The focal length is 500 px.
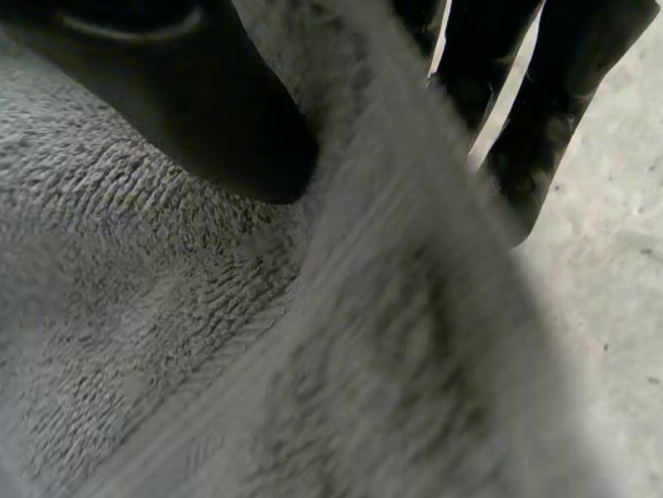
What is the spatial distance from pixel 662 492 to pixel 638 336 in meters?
0.167

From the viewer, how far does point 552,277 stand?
0.607 m

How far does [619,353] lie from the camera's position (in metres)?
0.565

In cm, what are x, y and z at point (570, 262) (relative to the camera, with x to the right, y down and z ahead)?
(29.2, 1.6, 60.2)

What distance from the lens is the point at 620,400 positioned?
1.829ft

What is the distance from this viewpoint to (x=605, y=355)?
0.571m

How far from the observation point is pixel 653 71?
594mm

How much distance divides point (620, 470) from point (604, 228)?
0.914 ft

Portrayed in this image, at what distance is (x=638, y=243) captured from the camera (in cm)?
57.5

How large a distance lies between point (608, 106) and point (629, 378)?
329 mm

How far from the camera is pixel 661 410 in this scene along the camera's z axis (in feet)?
1.772

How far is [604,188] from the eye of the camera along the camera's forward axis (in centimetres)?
59.8

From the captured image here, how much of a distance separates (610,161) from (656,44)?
0.503 feet

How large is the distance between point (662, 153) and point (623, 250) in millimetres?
125

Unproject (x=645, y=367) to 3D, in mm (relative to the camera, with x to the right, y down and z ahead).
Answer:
(357, 134, 553)

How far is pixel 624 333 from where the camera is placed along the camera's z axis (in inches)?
22.32

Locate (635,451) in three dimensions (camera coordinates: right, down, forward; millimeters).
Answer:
(341, 227, 544)
